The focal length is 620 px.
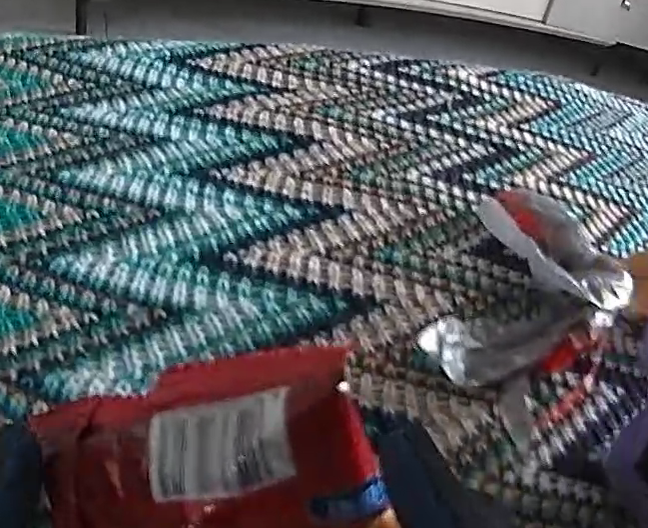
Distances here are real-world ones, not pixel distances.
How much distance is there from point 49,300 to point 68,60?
131 millimetres

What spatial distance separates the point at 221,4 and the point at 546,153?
4.432ft

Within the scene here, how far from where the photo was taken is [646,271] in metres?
0.201

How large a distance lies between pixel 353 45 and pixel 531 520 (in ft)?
4.648

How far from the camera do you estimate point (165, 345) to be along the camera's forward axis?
155 mm

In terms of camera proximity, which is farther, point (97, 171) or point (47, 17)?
point (47, 17)

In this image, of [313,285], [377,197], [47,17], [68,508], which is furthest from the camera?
[47,17]

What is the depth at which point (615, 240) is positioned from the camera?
240 mm

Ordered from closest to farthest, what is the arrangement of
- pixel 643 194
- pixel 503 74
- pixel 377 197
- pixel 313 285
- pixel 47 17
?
pixel 313 285, pixel 377 197, pixel 643 194, pixel 503 74, pixel 47 17

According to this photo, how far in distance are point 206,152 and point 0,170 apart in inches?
2.88

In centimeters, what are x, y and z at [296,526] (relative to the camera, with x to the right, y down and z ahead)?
(-0.4, 4.4, 9.7)

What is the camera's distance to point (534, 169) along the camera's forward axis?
260 mm

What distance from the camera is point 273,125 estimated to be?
23.4 centimetres

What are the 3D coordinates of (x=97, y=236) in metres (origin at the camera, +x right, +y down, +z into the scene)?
(-0.068, -0.008, 0.175)

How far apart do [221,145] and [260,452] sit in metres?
0.140

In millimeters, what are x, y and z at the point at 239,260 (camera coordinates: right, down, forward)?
(-25, -1, 182)

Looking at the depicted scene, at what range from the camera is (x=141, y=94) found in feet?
0.754

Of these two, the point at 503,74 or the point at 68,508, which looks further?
the point at 503,74

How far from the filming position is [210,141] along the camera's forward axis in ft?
0.716

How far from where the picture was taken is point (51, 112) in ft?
0.696

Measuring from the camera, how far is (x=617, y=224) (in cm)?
24.9

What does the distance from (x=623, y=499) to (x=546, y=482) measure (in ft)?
0.083

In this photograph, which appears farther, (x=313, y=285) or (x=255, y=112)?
(x=255, y=112)
